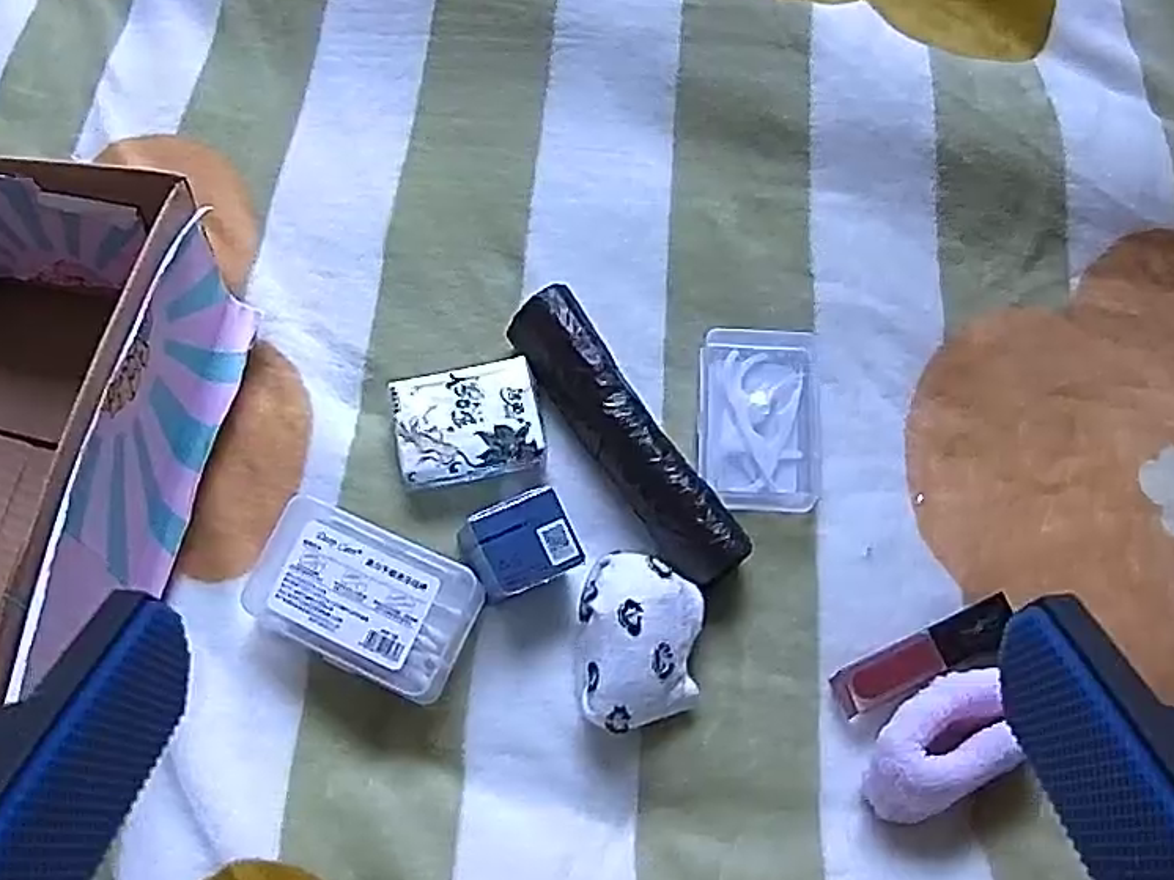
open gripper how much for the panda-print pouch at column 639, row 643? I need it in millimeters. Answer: around 47 millimeters
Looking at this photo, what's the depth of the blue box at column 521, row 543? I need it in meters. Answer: around 0.368 meters
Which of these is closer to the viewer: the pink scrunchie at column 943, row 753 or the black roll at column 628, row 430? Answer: the pink scrunchie
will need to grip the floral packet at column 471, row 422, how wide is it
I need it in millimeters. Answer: around 63 millimeters
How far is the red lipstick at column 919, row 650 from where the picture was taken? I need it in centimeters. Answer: around 36.1 centimeters
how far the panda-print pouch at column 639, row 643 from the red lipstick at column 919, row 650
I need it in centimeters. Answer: around 11.7 centimeters
